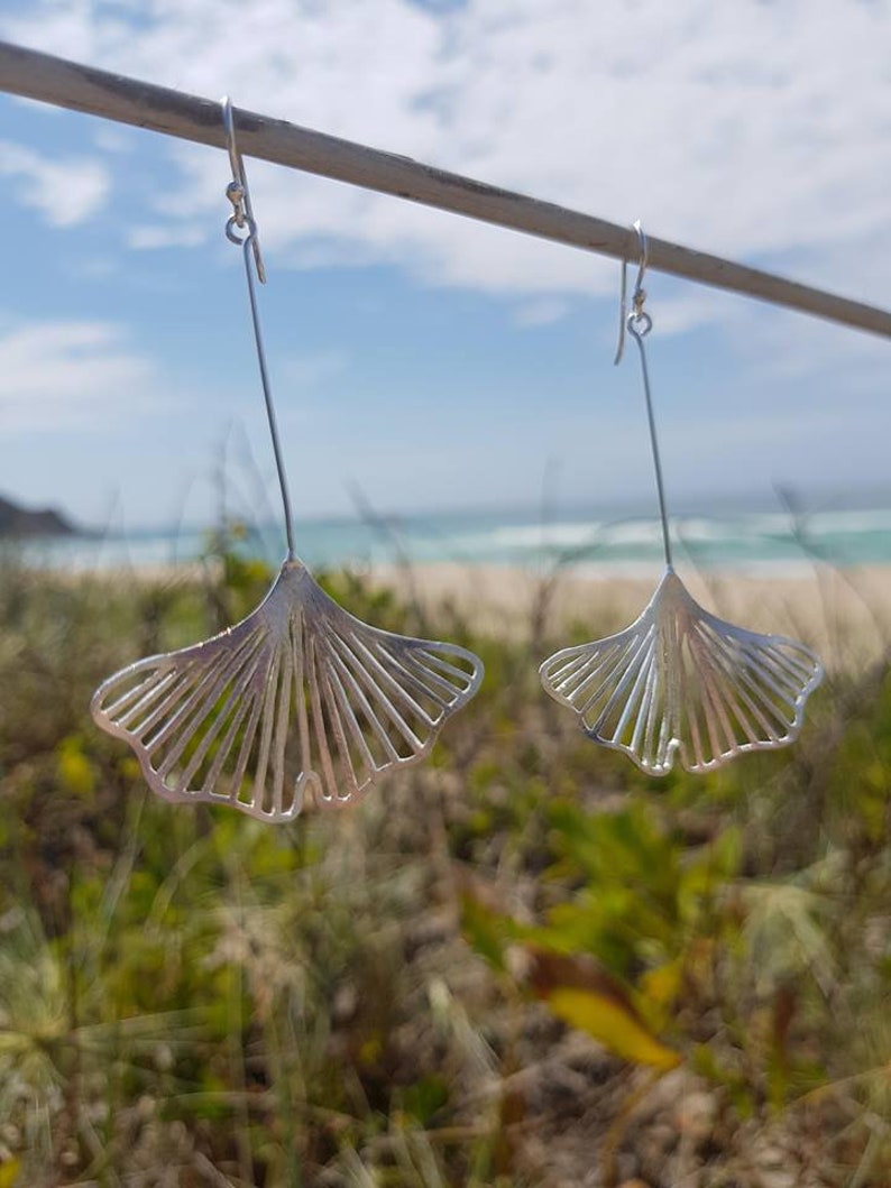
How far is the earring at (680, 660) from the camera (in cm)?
11.4
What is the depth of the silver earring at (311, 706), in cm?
9.8
